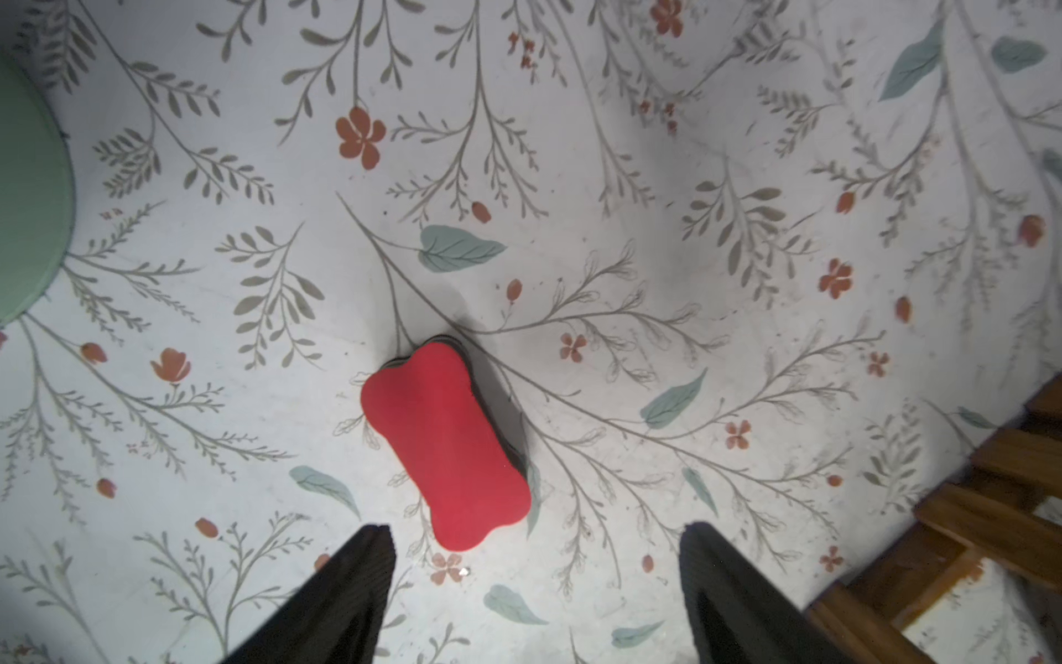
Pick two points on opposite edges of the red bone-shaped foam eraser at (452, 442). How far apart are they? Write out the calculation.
Real size ≈ 3.3 cm
Edge pixels: (406, 468), (490, 421)
Size in pixels = √((490 - 406)² + (468 - 421)²) = 96 px
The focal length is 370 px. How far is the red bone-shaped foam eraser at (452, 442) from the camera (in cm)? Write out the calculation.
Depth = focal length · real size / size in pixels = 370 · 3.3 / 96 = 12.7 cm
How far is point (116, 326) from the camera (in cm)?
13.1
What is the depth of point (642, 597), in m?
0.170
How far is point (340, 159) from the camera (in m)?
0.135
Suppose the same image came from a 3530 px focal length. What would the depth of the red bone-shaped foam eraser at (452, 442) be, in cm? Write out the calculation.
Depth = focal length · real size / size in pixels = 3530 · 3.3 / 96 = 121.3 cm
